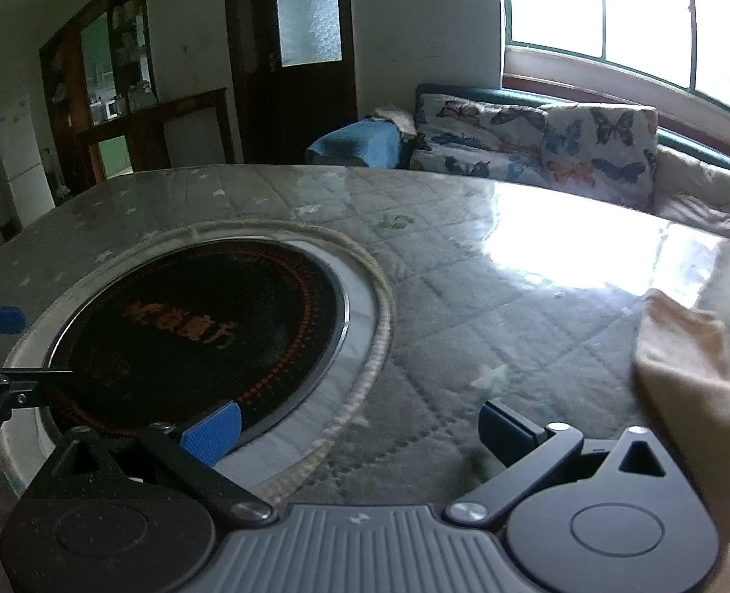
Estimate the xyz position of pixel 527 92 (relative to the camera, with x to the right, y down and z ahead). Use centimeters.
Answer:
(87.4, -110.9, 162.7)

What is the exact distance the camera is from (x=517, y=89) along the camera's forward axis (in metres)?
1.64

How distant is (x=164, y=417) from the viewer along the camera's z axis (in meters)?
0.17

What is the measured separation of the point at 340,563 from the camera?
44 millimetres

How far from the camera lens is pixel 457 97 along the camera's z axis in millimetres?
1509

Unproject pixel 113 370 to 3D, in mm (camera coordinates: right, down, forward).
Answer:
(-166, 47, 199)

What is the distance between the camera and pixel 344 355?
204mm

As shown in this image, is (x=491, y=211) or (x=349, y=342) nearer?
(x=349, y=342)

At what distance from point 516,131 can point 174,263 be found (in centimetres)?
153.5

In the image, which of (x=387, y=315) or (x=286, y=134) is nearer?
(x=387, y=315)

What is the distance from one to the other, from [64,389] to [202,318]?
0.380 feet

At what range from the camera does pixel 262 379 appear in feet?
0.64

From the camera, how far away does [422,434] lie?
0.16 m

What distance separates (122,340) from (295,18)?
2628mm

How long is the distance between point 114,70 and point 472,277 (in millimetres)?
3593

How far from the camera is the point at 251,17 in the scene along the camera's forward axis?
186.1 centimetres

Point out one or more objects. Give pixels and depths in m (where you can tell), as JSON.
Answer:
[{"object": "table", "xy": [458, 269], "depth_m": 0.269}, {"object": "dark door", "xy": [299, 61], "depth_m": 2.172}, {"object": "cream garment", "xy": [686, 368]}, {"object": "cooktop", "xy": [185, 338], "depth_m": 0.224}]

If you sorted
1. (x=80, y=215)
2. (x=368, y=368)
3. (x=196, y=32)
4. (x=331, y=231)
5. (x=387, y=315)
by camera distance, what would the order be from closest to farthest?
(x=368, y=368), (x=387, y=315), (x=331, y=231), (x=80, y=215), (x=196, y=32)
